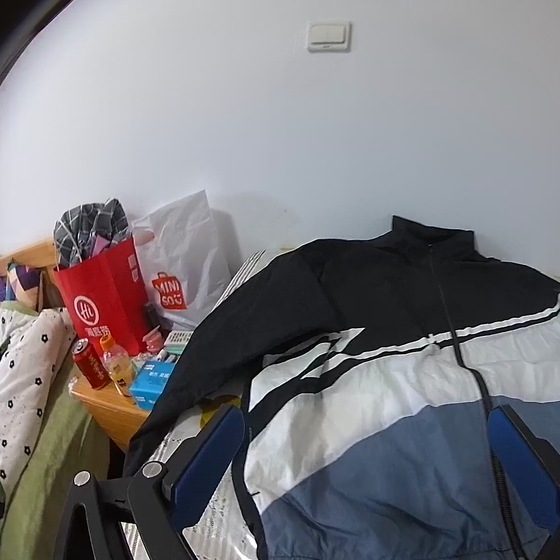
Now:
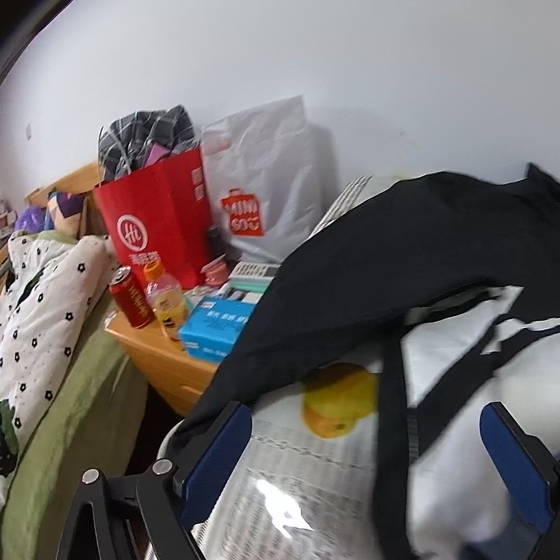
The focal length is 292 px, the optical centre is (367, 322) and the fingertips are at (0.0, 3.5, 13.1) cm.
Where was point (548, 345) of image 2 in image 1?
[365, 367]
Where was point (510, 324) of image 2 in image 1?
[338, 357]
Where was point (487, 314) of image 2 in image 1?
[319, 352]
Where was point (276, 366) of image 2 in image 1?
[182, 396]
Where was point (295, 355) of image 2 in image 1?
[193, 389]
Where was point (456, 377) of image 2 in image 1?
[275, 395]
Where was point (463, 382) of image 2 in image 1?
[280, 398]
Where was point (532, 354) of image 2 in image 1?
[348, 376]
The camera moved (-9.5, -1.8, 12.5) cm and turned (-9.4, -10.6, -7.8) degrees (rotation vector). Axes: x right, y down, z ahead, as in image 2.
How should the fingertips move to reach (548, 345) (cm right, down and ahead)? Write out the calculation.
Match in image 1: (365, 367)
Lens distortion: too large to triangulate
Depth ~ 20.1 cm
Right of the camera ~ 14.5 cm
Down from the camera ~ 1.9 cm
Offset = (right, down, depth) - fingertips = (14.5, 1.9, 20.1) - (0.0, 3.5, 13.1) = (14.5, -1.6, 7.0) cm
Between the fingers? no
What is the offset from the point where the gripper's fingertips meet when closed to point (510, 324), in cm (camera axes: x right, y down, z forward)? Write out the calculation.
Match in image 1: (338, 357)
Lens distortion: too large to triangulate
Depth ~ 23.2 cm
Right of the camera ~ 12.4 cm
Down from the camera ~ 0.2 cm
Offset = (right, down, depth) - fingertips = (12.4, 0.2, 23.2) - (0.0, 3.5, 13.1) = (12.4, -3.3, 10.1) cm
Between the fingers? no
